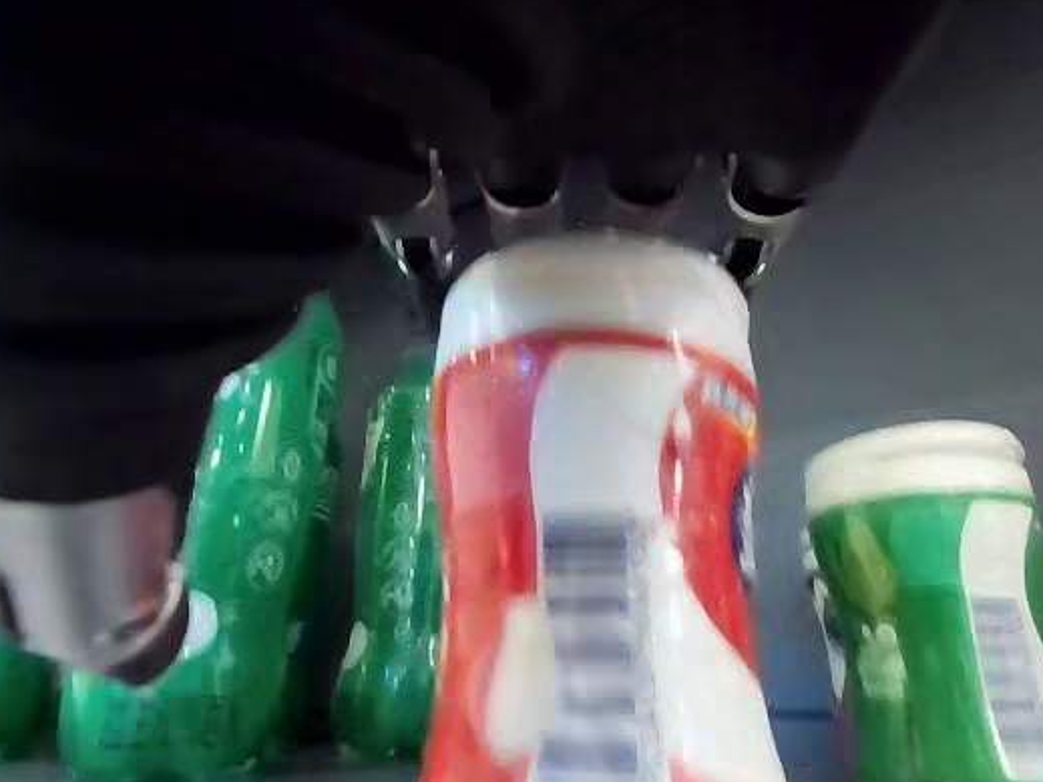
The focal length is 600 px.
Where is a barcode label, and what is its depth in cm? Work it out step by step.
Pixel: (1017, 678)
Edge pixels: (985, 697), (1038, 683)
Size in the image = √((1038 - 985)² + (697 - 683)²) = 55 px
Real size ≈ 1.2 cm
Depth = focal length · real size / size in the image = 600 · 1.2 / 55 = 13.1 cm
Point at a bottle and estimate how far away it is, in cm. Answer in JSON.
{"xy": [222, 710], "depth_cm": 19.2}
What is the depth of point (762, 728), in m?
0.070
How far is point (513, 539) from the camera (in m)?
0.074
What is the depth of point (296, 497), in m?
0.226
